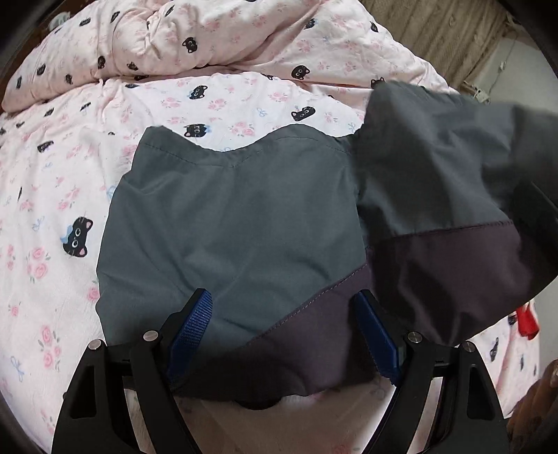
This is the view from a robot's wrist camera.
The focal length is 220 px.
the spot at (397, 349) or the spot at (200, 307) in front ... The spot at (397, 349)
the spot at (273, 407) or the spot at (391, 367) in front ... The spot at (391, 367)
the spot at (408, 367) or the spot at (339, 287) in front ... The spot at (408, 367)
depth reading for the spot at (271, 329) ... 9.6 centimetres
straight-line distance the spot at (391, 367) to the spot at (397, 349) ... 0.7 centimetres
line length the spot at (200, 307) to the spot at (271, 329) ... 3.5 centimetres
